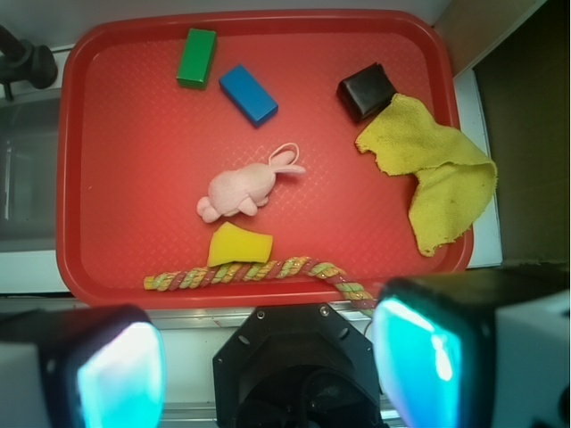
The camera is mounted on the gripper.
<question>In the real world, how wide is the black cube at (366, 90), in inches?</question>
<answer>2in</answer>
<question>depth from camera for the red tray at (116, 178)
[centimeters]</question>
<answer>29cm</answer>
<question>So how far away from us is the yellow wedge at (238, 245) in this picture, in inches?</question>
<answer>10in</answer>
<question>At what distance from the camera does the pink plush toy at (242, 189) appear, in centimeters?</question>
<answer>26cm</answer>
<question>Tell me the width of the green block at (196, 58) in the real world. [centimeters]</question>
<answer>3cm</answer>
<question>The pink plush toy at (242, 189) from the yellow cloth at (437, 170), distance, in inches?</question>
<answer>7in</answer>
